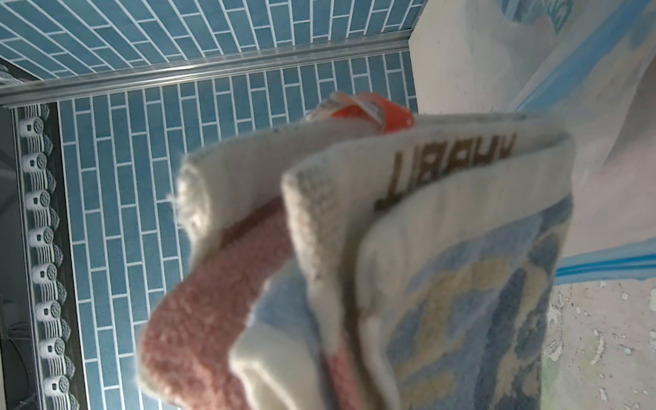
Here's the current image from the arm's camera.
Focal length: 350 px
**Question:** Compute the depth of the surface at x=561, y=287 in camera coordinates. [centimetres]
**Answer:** 39.8 centimetres

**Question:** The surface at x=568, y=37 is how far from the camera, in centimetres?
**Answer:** 35.2 centimetres

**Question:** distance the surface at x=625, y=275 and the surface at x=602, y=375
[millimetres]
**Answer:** 109 millimetres

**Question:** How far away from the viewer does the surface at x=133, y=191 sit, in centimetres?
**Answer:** 78.5 centimetres

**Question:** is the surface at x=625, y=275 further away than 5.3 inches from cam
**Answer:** yep

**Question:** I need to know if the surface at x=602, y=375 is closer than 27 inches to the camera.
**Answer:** yep

